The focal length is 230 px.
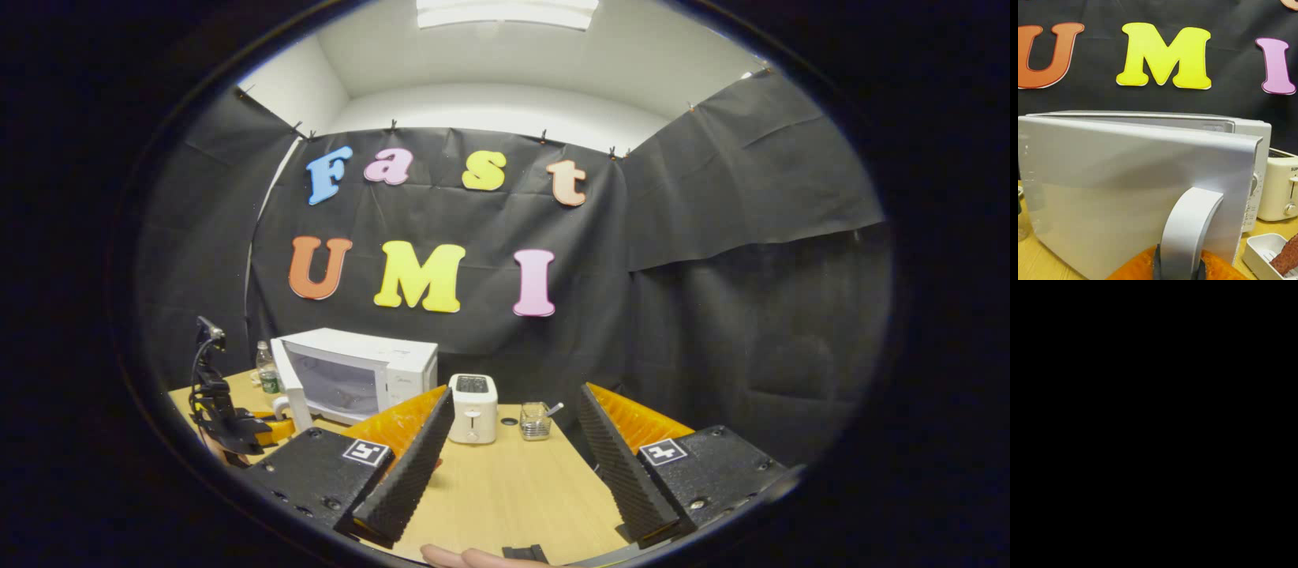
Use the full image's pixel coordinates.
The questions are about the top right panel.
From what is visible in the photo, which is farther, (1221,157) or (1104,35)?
(1104,35)

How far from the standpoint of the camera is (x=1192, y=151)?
129mm

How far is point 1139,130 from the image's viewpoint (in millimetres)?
150

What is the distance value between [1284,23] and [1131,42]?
68.9 centimetres

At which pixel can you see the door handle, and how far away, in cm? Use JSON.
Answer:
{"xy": [1184, 226], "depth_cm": 11.1}

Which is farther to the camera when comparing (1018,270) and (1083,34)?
(1083,34)

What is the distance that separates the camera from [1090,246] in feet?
0.64

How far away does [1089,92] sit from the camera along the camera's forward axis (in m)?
0.74

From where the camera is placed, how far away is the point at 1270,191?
417 mm

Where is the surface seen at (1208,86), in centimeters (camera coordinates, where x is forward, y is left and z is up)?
(80.8, -18.6, 22.7)

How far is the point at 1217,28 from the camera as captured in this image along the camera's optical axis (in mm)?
799

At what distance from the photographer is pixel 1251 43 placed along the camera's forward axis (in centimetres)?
79.7

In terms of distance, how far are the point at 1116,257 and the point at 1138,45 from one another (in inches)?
30.60

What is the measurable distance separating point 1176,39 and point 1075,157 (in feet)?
2.48

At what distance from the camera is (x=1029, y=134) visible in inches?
9.44

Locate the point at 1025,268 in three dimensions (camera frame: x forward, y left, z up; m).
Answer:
(0.246, 0.208, -0.212)

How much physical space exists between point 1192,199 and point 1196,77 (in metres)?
0.75
